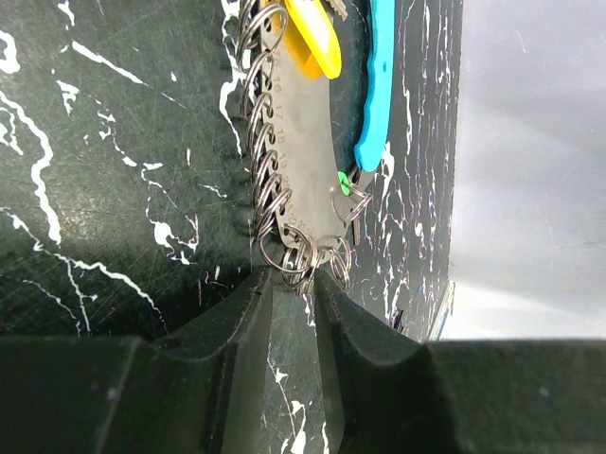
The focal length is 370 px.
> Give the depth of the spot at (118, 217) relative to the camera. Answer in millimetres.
approx. 93 millimetres
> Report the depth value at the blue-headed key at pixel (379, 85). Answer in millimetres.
approx. 208 millimetres
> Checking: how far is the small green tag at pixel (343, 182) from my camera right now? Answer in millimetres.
approx. 196 millimetres
